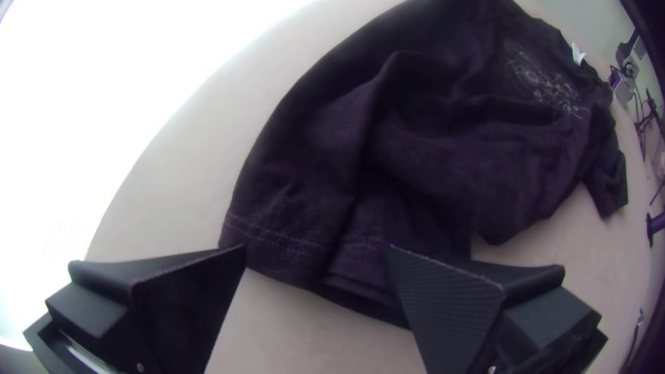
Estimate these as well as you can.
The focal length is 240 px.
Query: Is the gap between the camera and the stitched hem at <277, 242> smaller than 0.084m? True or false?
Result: false
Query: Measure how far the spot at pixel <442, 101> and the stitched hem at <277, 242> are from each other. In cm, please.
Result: 14.8cm or so.
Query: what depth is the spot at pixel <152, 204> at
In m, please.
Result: Looks like 0.197m.
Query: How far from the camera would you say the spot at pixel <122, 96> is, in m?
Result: I'd estimate 0.242m.
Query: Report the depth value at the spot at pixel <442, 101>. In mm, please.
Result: 147mm.
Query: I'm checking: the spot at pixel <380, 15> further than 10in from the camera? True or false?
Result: false
